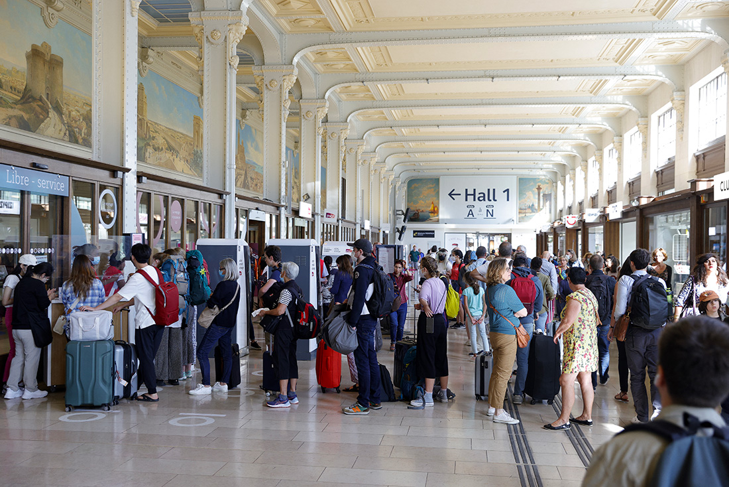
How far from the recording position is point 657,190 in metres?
18.1

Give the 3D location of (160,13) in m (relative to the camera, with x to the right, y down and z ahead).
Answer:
(-4.53, -5.09, 13.21)

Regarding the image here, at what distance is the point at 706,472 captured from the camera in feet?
4.34

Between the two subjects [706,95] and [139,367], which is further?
[706,95]

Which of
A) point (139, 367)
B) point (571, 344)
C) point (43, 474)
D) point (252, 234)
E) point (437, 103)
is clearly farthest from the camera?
point (437, 103)

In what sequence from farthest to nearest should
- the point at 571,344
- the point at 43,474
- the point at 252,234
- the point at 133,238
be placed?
the point at 252,234
the point at 133,238
the point at 571,344
the point at 43,474

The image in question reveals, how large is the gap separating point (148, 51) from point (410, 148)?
18.2 m

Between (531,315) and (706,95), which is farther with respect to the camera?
(706,95)

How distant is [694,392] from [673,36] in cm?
1376

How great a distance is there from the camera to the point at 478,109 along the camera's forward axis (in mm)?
22438

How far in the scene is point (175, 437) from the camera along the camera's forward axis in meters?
4.87

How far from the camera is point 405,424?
5.39 meters

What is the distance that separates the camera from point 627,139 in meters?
22.3

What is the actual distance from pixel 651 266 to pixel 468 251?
3861mm

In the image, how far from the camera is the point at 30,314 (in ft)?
19.7

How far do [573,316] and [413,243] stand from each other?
3463cm

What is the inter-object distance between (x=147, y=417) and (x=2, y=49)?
18.3 feet

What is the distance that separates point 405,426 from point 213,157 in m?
7.62

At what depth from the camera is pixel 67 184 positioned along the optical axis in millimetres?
7094

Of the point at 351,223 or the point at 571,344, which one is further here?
the point at 351,223

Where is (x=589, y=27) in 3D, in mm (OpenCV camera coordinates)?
(4886, -4684, 12953)

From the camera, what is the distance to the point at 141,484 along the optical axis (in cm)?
383

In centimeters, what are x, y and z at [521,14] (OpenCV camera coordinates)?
(336, -489, 1279)
